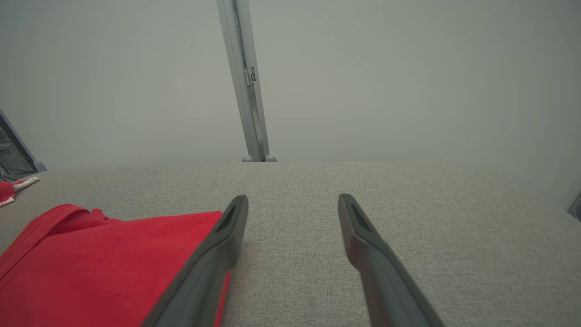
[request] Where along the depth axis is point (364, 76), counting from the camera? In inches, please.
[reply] 22.1 inches
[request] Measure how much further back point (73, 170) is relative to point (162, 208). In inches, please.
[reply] 7.0 inches
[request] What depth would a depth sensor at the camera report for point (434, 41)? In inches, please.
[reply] 19.5 inches
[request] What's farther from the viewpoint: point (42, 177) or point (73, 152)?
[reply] point (73, 152)
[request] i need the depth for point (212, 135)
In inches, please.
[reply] 28.3 inches
